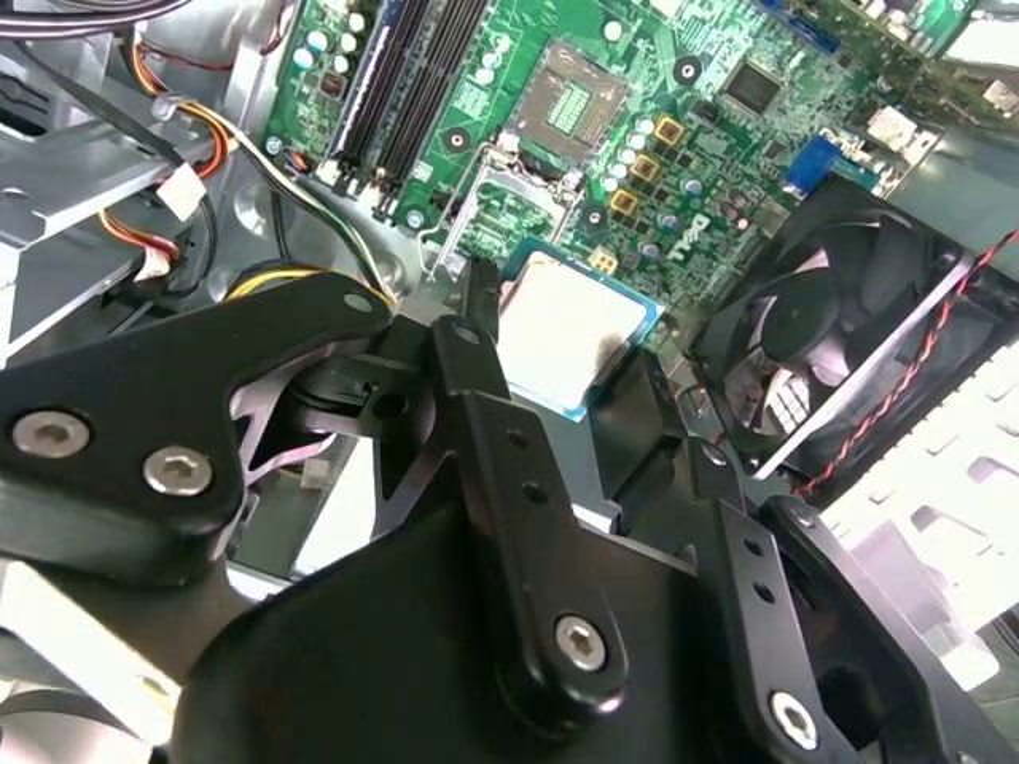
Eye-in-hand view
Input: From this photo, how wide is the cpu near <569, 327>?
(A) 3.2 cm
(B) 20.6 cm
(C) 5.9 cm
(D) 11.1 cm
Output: A
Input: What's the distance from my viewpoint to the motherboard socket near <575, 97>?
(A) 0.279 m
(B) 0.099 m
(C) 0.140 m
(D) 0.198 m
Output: A
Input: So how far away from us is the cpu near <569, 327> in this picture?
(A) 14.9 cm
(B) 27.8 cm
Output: A
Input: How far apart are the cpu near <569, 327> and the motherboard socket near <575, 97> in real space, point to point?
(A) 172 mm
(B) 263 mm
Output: A
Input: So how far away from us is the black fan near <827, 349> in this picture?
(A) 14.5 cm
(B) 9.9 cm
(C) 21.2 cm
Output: C
